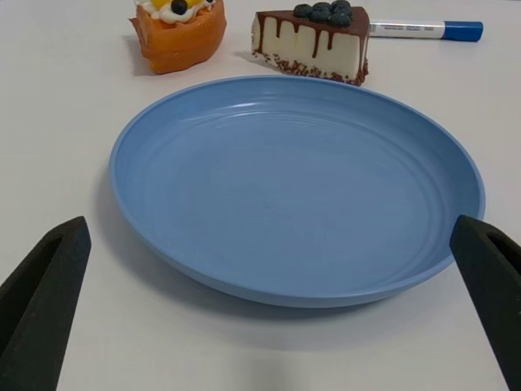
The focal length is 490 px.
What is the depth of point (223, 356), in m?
0.20
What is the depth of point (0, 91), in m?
0.37
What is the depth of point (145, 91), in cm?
37.3
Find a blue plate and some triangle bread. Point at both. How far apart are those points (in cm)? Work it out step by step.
Blue plate: at (296, 190), depth ≈ 28.1 cm
Triangle bread: at (179, 27), depth ≈ 37.6 cm
Gap across the image ≈ 16.2 cm
Depth gap = 37.6 − 28.1 = 9.5 cm
Distance = √(gap across the image² + depth gap²) = √(16.2² + 9.5²) = 18.8 cm
